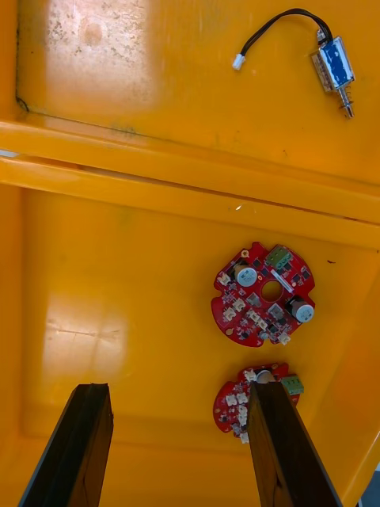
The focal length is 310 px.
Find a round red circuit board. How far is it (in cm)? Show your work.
Location: (241, 309)
Endpoints: (226, 334), (301, 259)
Size in pixels = √((301 - 226)² + (334 - 259)²) = 106 px
True size ≈ 9.0 cm
Distance from the camera = focal length · true size / size in pixels = 310 · 9.0 / 106 = 26.3 cm
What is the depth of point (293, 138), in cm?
22.9
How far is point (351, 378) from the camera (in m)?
0.291
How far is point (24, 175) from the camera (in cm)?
16.8
